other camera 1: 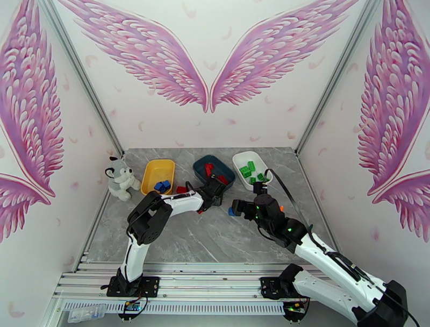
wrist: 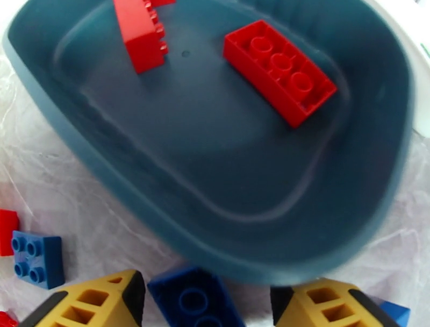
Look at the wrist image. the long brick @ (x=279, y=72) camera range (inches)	4.3
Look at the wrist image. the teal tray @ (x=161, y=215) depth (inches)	2.0
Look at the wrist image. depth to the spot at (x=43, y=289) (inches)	4.1
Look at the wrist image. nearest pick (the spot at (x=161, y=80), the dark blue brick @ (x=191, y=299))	dark blue brick @ (x=191, y=299)
